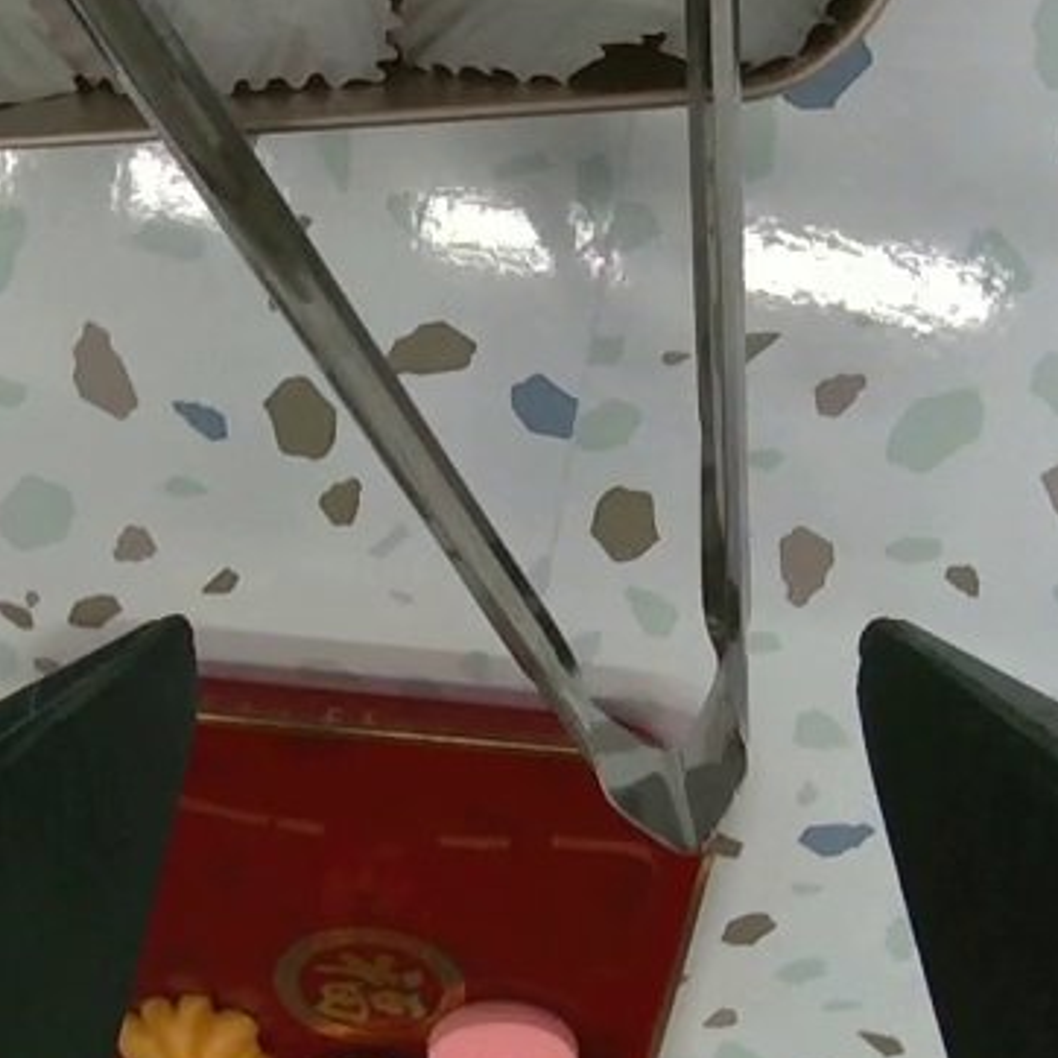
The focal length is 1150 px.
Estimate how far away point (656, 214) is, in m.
0.210
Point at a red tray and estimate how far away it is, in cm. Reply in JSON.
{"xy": [384, 857], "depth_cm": 30.3}
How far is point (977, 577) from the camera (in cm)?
25.1
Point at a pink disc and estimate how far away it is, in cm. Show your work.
Pixel: (495, 1053)
Edges: (428, 1056), (577, 1056)
Apparent span = 577 − 428 = 149 px
Real span ≈ 4.4 cm
Depth = focal length × real span ÷ apparent span = 1150 × 4.4 ÷ 149 = 34.0 cm
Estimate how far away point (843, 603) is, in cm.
25.7
